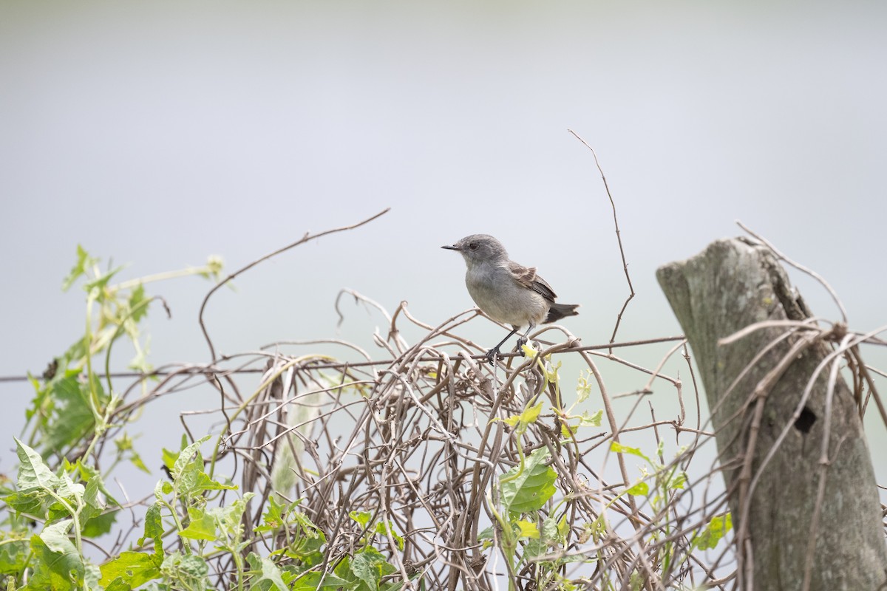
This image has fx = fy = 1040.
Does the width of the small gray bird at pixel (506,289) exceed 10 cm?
No
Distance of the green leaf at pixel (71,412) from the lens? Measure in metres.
0.862 m
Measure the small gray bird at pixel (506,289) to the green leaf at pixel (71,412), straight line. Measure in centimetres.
39.6 cm
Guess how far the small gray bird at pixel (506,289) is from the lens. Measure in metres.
0.970 m
